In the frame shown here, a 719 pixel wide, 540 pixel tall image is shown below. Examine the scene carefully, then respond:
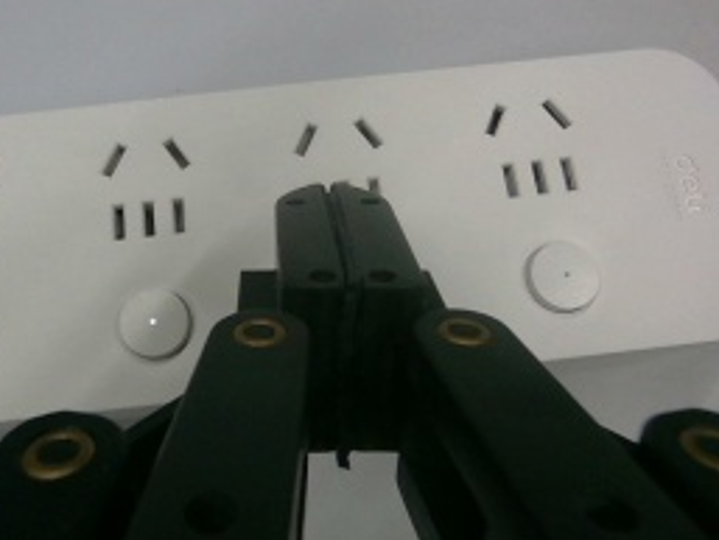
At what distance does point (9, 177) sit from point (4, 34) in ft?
0.225

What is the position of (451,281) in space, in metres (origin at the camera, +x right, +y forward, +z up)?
(0.019, 0.129, -0.002)

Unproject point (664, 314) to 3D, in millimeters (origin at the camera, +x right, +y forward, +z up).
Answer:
(61, 132, -9)

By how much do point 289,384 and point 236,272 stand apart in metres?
0.062

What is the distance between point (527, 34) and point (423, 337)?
13.5cm

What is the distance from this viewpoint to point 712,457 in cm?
6.3

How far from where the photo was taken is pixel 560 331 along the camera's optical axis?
0.423 feet

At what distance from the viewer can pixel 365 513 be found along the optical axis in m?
0.144

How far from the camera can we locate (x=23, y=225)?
0.398 ft

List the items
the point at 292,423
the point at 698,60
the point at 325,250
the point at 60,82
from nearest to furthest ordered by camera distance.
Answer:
the point at 292,423
the point at 325,250
the point at 60,82
the point at 698,60

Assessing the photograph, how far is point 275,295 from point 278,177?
0.048 metres

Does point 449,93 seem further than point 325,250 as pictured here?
Yes

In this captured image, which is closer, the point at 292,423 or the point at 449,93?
the point at 292,423

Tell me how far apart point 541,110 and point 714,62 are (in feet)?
0.254

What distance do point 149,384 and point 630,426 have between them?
0.115 meters

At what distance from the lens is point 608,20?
0.603ft

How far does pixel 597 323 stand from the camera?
0.130 metres

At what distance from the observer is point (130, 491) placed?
0.198 ft

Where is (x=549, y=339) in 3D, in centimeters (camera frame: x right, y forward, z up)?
(3.8, 12.8, -1.4)

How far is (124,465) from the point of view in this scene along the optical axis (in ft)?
0.196

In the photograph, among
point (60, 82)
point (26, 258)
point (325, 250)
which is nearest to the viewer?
point (325, 250)

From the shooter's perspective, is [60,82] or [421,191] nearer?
[421,191]

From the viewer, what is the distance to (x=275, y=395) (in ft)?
0.213
